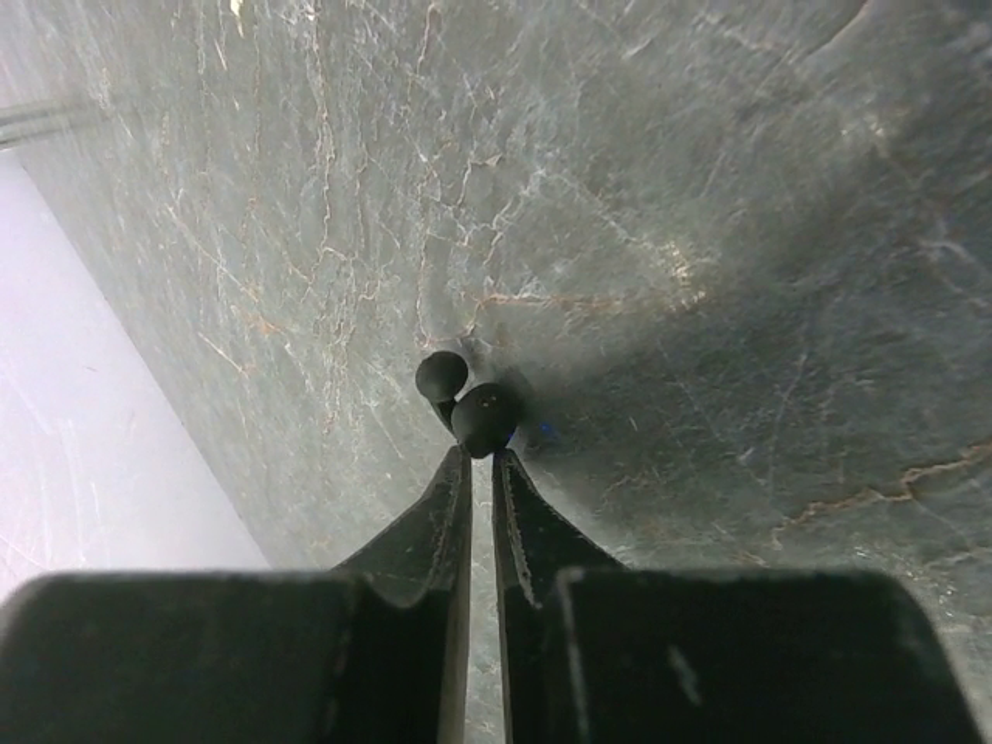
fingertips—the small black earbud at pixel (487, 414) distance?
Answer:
1.6cm
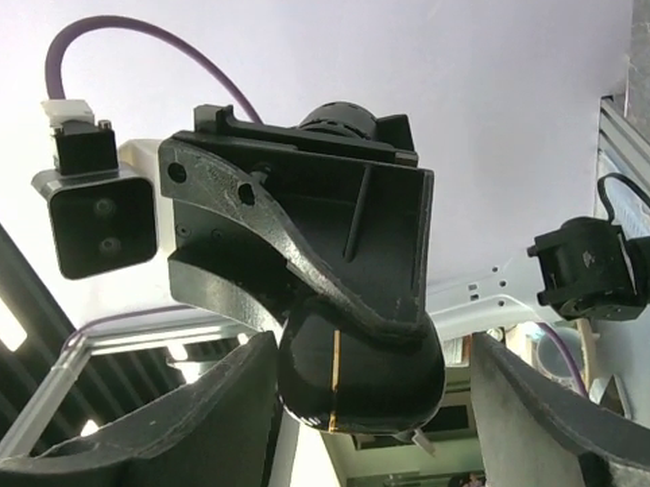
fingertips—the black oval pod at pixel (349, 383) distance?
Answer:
2.3cm
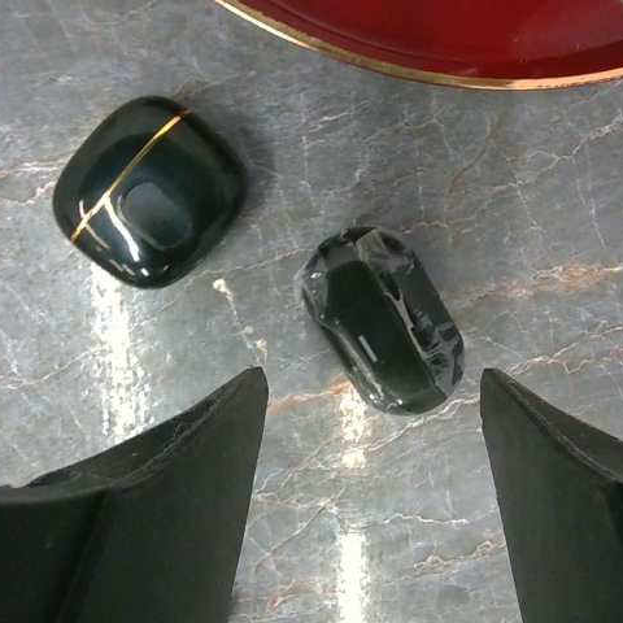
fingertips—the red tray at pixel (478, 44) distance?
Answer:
10.6cm
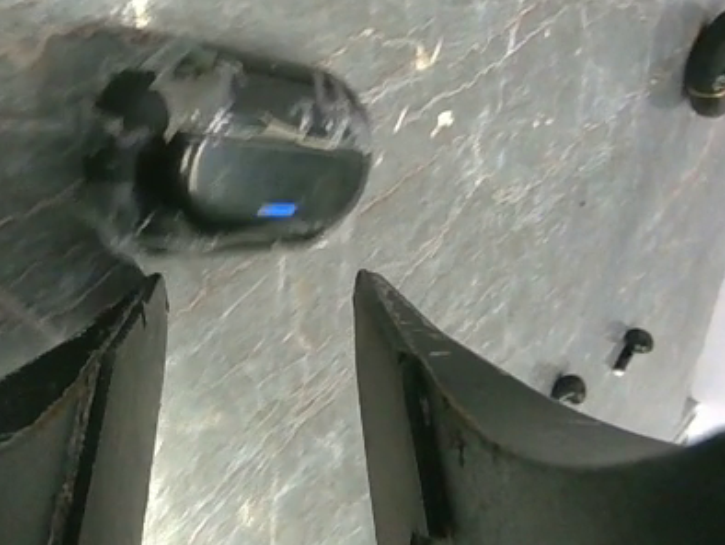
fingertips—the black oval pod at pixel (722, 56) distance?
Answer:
32.4cm
